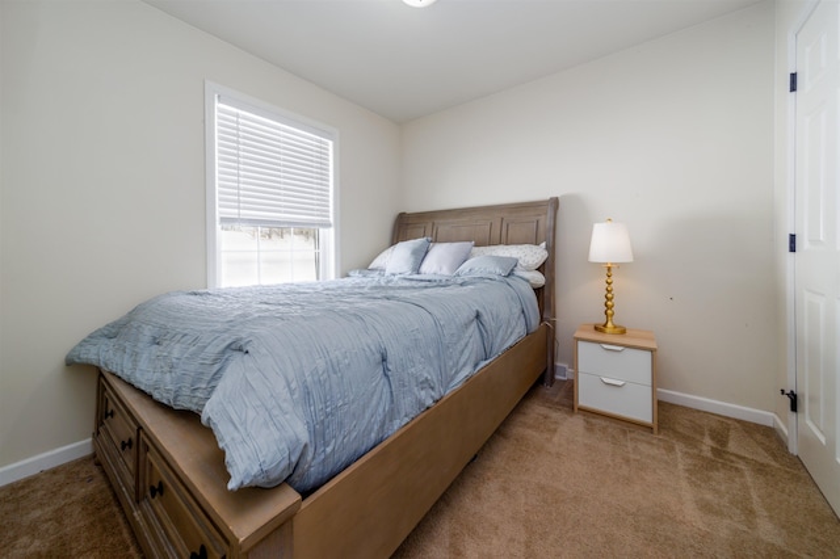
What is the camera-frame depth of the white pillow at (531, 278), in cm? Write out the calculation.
Opposite edges: (516, 268), (542, 287)
Physical size parallel to the image plane ≈ 23.8 cm
Apparent size = sqrt((542 - 516)^2 + (287 - 268)^2) = 32 px
Focal length ≈ 330 px
Distance from the camera = focal length * physical size / apparent size = 330 * 23.8 / 32 = 245.4 cm
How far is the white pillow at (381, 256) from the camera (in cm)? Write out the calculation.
Opposite edges: (392, 245), (374, 270)
Physical size parallel to the image plane ≈ 28.8 cm
Apparent size = sqrt((392 - 374)^2 + (270 - 245)^2) = 31 px
Distance from the camera = focal length * physical size / apparent size = 330 * 28.8 / 31 = 306.6 cm
